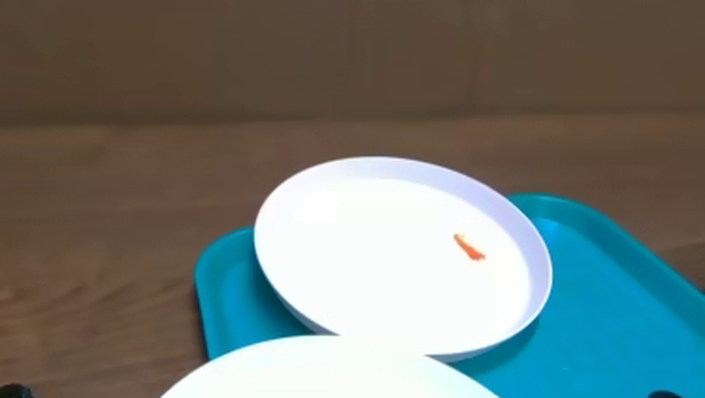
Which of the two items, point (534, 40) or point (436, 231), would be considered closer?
point (436, 231)

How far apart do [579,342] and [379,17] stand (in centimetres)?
36.4

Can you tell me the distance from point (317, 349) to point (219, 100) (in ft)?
1.194

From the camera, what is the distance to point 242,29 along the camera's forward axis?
1.863ft

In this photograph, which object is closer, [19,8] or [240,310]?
[240,310]

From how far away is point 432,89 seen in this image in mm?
647

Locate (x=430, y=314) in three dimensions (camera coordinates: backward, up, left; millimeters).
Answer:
(-362, -68, -46)

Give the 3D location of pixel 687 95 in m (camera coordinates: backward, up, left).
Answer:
(-0.728, 0.122, -0.394)

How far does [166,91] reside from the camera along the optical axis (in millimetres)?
583

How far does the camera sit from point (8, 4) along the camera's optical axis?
0.512 meters

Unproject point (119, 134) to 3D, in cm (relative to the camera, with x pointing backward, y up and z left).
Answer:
(-55.8, 5.9, 21.5)

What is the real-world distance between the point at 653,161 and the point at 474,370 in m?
0.372

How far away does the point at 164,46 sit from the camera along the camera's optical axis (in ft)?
1.837

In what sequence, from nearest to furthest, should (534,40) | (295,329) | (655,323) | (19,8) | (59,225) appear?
(295,329) < (655,323) < (59,225) < (19,8) < (534,40)

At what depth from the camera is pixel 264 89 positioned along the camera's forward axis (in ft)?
1.981

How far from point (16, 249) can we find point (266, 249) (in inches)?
6.91

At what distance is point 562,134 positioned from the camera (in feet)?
2.092

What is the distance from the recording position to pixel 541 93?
2.238 feet

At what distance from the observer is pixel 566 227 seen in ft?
1.532

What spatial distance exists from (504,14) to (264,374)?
0.472 metres

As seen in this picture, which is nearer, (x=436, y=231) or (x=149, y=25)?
(x=436, y=231)

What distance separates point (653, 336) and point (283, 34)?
0.402 metres

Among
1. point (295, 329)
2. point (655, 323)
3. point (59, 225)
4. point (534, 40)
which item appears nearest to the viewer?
point (295, 329)
